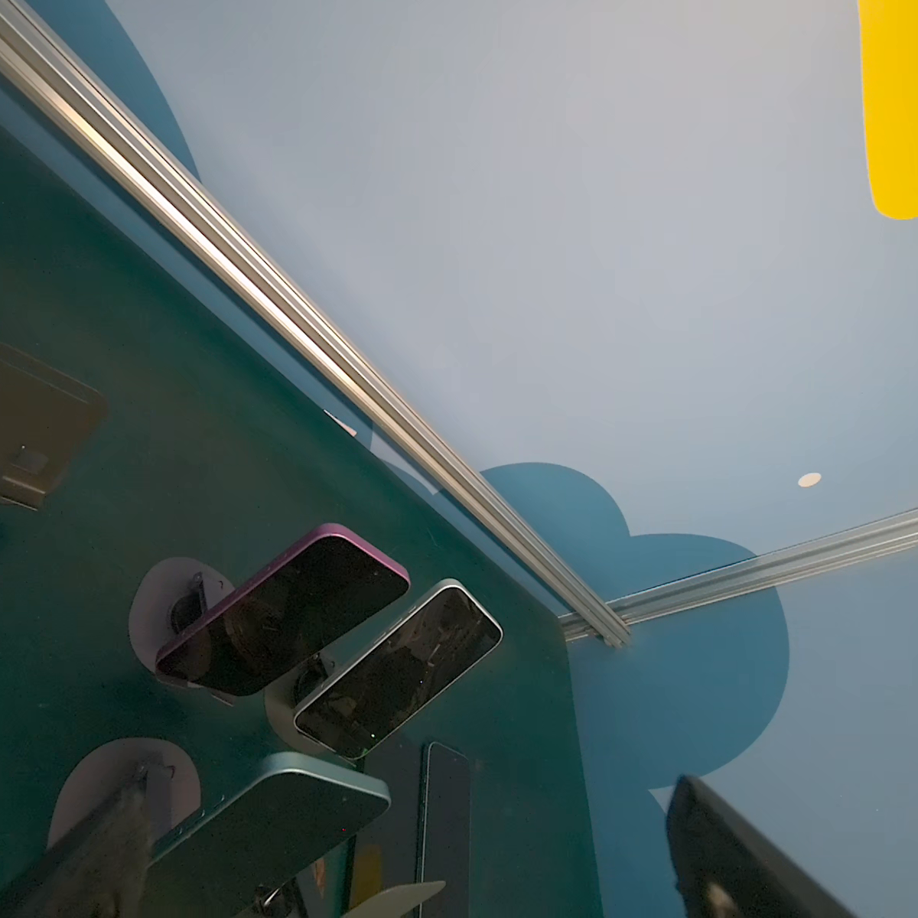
From the wrist camera's view, if the gripper slides left, is it moving toward or away from the teal phone near (290, 802)?
toward
A vertical line starts at the photo's centre and slides sideways. To reach a side edge without ever crossing the purple phone near (290, 620), which way should it slide, left or right?
right
If x were measured leftward from the right edge, which of the purple phone near (290, 620) and the image centre would have the higher x, the object or the centre?
the object
If you pan a magnifier downward starting at the photo's top edge, which of the purple phone near (290, 620) or the teal phone near (290, 802) does it pass over first?
the purple phone
If the photo is trimmed a little at a time from the top, which of the teal phone near (290, 802) or the purple phone near (290, 620) gets cut off first?
the purple phone
